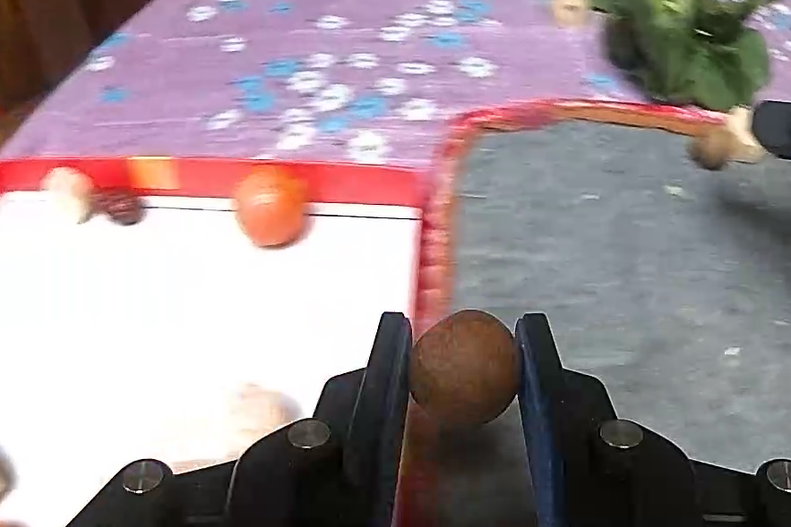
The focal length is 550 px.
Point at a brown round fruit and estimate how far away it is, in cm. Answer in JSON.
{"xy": [464, 370], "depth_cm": 10.7}
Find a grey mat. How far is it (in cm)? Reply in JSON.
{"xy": [735, 315], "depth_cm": 21.8}
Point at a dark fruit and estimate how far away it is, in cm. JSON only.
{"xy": [119, 206], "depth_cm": 23.9}
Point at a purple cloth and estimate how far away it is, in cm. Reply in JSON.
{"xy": [333, 63], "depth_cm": 37.2}
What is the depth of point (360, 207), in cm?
26.1
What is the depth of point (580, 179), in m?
0.275
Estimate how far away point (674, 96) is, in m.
0.335
